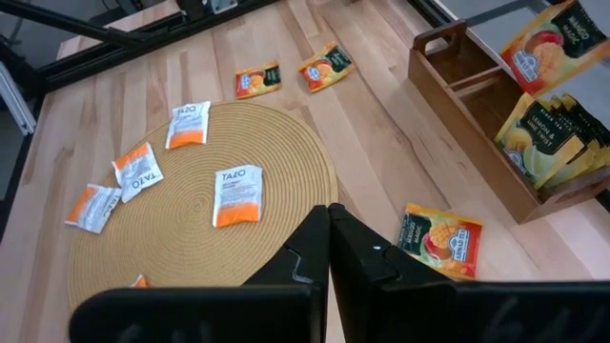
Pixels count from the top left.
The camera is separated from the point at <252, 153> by 42.9 centimeters.
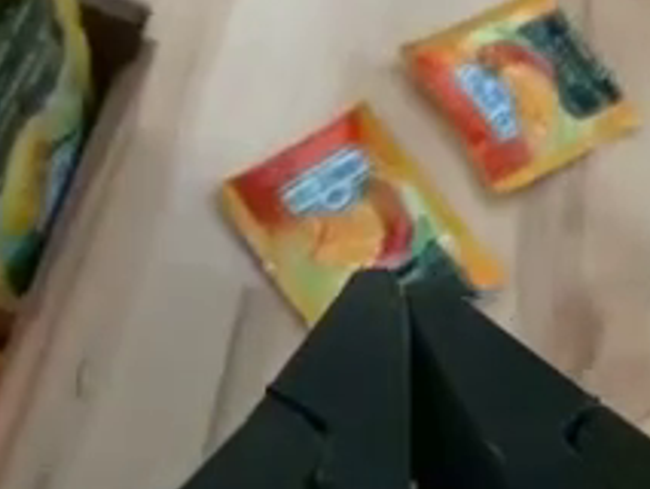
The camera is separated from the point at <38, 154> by 22.9 centimeters.
